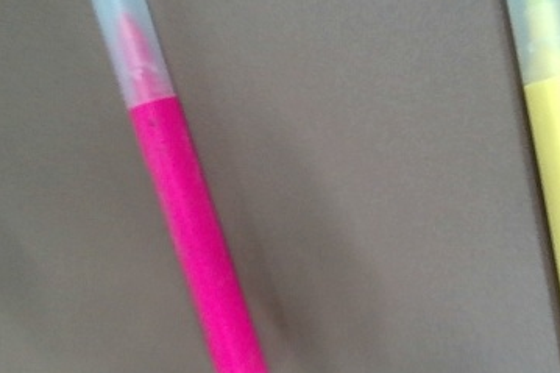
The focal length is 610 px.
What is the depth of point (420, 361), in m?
0.193
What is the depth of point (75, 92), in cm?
19.0
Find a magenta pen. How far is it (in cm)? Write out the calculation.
Position in the image: (153, 105)
Endpoints: (160, 198), (204, 183)
Apparent size = sqrt((204 - 160)^2 + (198 - 183)^2) = 46 px
Real size ≈ 1.4 cm
Distance from the camera = focal length * real size / apparent size = 610 * 1.4 / 46 = 18.6 cm
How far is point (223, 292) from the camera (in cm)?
18.2
